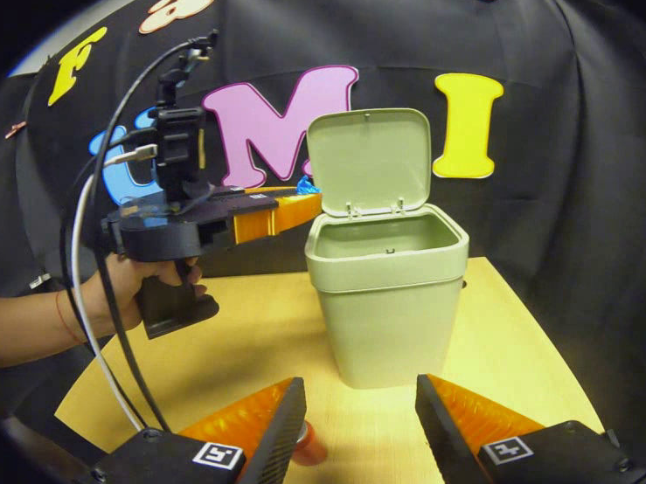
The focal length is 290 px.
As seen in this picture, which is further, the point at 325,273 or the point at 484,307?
the point at 484,307

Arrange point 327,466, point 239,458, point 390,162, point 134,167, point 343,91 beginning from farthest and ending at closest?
1. point 134,167
2. point 343,91
3. point 390,162
4. point 327,466
5. point 239,458

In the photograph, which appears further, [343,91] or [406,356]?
[343,91]

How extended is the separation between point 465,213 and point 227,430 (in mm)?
711

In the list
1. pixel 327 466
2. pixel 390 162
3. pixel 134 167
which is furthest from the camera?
pixel 134 167

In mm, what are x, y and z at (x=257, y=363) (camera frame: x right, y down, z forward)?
(-138, 273, 509)

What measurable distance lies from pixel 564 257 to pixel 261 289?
872mm

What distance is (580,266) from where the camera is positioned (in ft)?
1.635

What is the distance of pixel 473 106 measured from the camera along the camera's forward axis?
1.586 ft

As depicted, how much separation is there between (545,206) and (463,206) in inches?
10.07

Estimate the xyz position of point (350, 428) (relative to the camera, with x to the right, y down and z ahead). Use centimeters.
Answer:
(3.2, 31.4, 33.3)

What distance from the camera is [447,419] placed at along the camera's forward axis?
85mm

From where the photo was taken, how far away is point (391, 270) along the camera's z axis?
0.305m

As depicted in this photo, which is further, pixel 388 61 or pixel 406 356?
pixel 388 61

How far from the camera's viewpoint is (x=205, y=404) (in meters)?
0.408

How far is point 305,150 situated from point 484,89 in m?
0.435

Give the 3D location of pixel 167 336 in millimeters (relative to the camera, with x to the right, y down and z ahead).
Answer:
(-425, 272, 631)

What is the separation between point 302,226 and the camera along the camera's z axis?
2.411 feet

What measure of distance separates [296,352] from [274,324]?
0.406ft

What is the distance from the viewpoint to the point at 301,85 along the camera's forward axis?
1.681ft

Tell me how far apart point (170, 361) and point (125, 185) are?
0.547m

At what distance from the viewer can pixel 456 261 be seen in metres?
0.298

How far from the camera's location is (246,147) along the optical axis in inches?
23.59
